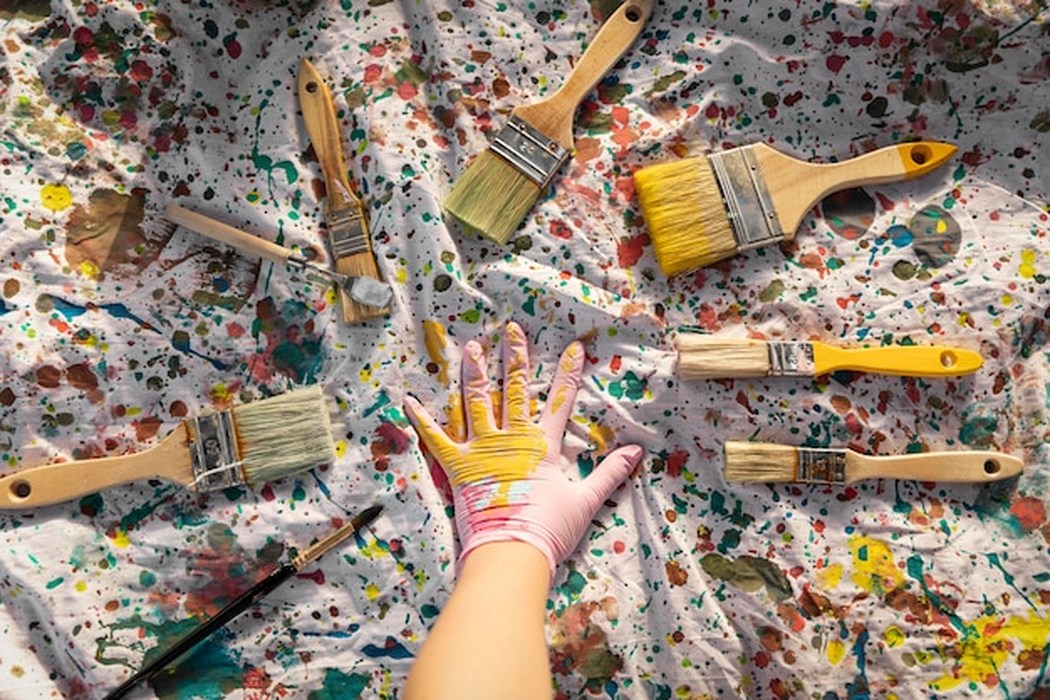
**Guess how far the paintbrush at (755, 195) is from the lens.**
93.6 centimetres

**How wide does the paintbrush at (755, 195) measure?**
7.2 centimetres

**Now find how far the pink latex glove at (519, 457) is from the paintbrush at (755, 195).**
26.3 centimetres

